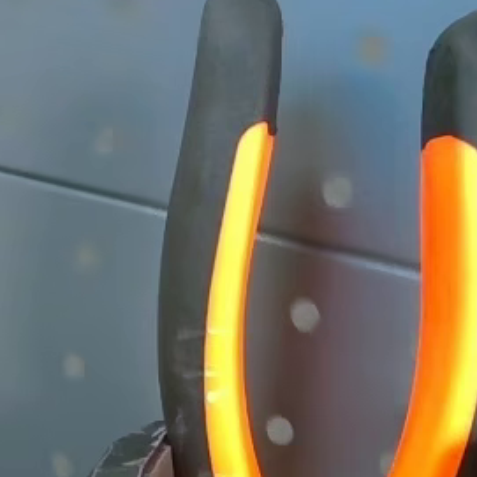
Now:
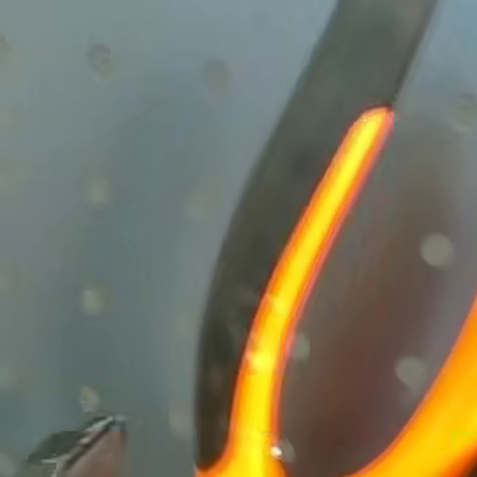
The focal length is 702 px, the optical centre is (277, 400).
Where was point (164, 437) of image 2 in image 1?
out of view
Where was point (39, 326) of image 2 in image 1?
out of view
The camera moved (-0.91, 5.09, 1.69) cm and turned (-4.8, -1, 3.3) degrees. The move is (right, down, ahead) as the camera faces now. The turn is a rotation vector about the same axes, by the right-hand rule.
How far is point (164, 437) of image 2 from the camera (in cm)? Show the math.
Match in image 1: out of view, so can't triangulate
Estimated depth ~ 17.2 cm
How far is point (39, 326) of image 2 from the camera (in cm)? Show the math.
Match in image 1: out of view, so can't triangulate
Estimated depth ~ 17.3 cm
